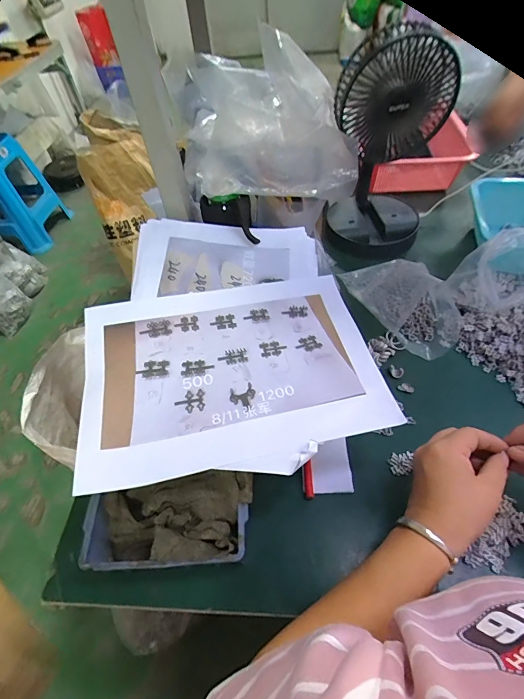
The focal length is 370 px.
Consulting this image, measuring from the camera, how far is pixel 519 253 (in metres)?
0.45

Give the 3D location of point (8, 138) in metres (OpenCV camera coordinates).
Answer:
(-1.284, -1.066, 1.850)

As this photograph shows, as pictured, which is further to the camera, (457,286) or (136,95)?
(457,286)

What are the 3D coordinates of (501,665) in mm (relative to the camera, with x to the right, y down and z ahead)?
(99, 130, 151)

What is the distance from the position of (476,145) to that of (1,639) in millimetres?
1203

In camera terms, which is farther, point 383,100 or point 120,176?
point 120,176

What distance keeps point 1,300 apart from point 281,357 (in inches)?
64.10

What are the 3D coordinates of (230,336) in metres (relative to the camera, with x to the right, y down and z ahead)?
(-0.035, -0.015, 0.409)

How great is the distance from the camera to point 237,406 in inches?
14.05

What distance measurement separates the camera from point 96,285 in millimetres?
1836

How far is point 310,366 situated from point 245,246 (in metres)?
0.20

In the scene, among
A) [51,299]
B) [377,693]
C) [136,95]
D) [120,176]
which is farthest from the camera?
[51,299]

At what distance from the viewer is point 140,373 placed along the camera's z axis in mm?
384

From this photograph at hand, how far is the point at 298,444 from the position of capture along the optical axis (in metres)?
0.32

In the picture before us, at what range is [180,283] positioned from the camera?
1.466ft

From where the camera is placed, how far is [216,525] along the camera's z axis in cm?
33.6

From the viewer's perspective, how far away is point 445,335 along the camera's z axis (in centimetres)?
49.5

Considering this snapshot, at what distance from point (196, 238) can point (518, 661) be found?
465mm

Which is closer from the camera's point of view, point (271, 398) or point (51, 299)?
point (271, 398)

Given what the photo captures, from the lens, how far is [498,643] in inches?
6.51

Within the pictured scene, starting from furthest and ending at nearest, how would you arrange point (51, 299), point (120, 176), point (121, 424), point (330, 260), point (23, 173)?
1. point (23, 173)
2. point (51, 299)
3. point (120, 176)
4. point (330, 260)
5. point (121, 424)

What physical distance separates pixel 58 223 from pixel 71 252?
53.4 centimetres

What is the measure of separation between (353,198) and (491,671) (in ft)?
2.10
